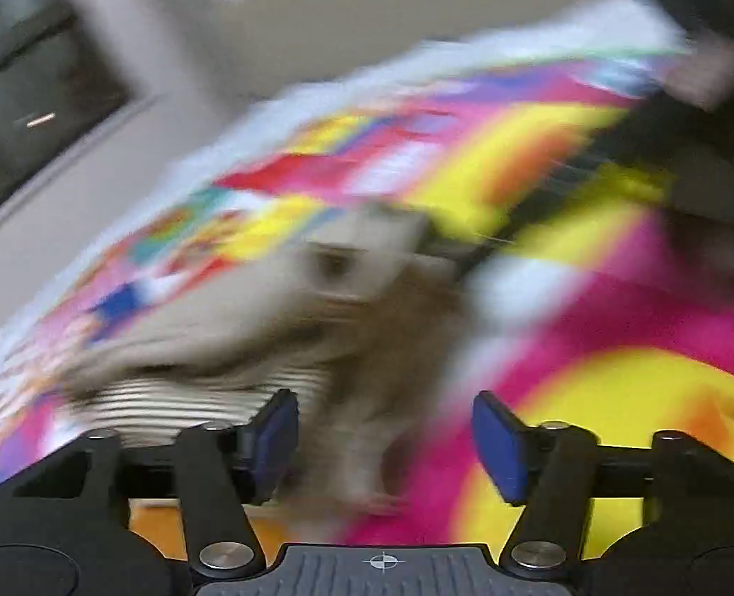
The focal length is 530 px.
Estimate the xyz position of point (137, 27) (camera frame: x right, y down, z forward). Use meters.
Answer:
(-1.011, -1.164, 1.935)

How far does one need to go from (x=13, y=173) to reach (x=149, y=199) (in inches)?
51.76

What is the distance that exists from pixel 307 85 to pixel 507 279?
0.980 m

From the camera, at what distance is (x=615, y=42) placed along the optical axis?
44.3 centimetres

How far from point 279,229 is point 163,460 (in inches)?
15.42

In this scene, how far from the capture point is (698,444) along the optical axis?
85mm

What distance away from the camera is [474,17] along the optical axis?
2.606 ft

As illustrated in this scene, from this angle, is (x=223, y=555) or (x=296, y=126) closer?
(x=223, y=555)

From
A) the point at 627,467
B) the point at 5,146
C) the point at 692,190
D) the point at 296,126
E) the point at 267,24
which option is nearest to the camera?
the point at 627,467

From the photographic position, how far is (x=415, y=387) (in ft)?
0.765

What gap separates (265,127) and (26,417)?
681 millimetres

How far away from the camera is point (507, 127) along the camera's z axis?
1.335 feet

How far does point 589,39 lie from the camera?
18.79 inches

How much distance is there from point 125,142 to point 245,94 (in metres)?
0.563

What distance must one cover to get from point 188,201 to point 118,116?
1531 millimetres

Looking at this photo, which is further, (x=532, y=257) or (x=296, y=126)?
(x=296, y=126)

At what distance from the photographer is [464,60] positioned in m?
0.636

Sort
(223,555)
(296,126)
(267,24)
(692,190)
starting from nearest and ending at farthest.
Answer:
(223,555) → (692,190) → (296,126) → (267,24)

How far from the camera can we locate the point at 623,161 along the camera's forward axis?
16.7cm

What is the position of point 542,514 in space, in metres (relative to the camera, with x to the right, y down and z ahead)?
(0.026, 0.032, 0.071)

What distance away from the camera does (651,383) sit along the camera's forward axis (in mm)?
176

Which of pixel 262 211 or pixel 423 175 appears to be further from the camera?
pixel 262 211

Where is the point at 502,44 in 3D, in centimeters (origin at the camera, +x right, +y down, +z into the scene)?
(17.3, -32.2, 60.6)
